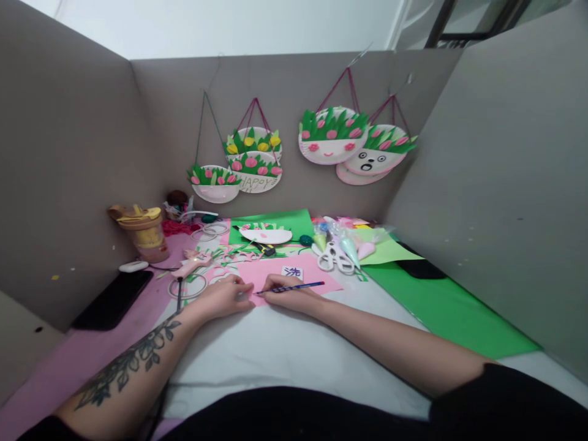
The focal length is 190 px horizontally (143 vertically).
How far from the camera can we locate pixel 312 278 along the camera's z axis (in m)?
0.480

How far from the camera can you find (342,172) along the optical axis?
0.683 meters

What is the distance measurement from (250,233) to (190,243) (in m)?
0.194

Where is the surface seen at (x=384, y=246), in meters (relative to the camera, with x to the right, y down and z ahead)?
(0.245, 0.099, 0.628)

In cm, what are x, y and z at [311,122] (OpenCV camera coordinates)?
(4.3, -35.3, 54.8)

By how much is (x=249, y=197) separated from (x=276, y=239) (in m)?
0.256

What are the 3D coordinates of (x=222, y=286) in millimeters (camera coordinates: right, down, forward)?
(-134, 167, 341)

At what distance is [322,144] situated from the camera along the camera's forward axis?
1.891ft

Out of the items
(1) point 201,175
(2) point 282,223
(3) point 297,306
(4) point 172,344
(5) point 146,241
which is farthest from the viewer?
(2) point 282,223

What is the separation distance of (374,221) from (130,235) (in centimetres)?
80.9

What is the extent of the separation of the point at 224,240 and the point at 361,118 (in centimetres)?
57.7

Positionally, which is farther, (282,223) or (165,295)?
(282,223)

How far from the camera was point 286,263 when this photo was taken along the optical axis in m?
0.517

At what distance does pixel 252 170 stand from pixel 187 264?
16.55 inches

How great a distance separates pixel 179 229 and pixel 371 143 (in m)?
0.685

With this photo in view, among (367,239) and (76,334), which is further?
(367,239)

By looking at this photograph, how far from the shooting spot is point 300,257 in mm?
552

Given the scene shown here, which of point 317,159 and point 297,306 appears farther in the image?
point 317,159

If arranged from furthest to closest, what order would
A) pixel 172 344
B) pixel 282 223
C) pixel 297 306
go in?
1. pixel 282 223
2. pixel 297 306
3. pixel 172 344

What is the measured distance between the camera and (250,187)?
633 mm

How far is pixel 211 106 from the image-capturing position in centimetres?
47.6

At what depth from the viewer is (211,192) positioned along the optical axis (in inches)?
24.70

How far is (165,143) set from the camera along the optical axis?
20.20 inches
